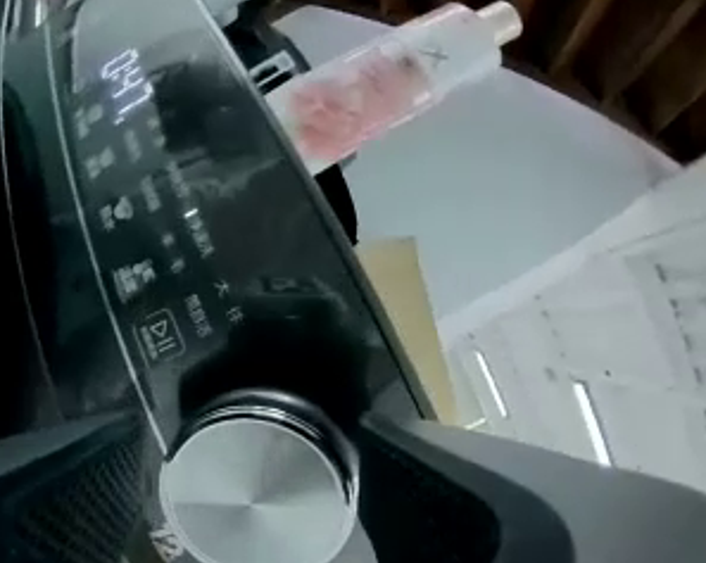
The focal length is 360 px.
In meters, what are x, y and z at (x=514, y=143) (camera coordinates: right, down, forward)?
(0.743, -0.590, 1.533)

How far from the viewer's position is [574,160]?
1.52 metres

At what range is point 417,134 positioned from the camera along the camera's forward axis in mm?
1557

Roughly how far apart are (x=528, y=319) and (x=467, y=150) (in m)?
3.19

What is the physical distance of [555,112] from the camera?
1.51 m

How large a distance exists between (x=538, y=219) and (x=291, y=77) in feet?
3.93

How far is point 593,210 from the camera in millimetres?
1539

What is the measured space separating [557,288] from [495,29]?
12.243ft

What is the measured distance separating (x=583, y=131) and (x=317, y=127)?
178.3cm

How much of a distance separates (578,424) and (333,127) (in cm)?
464.6

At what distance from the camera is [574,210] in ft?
5.06

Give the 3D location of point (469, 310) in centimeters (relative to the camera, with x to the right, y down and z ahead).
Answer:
(51.6, 13.0, 162.5)

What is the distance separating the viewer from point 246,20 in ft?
3.38

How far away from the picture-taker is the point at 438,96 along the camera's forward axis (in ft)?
0.80

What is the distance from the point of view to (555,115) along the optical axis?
150.7 centimetres

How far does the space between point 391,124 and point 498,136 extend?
152.8 cm

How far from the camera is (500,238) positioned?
1.56 m

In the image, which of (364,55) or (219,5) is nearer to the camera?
(364,55)

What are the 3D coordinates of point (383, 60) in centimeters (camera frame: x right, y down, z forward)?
(2.6, -14.5, 21.6)
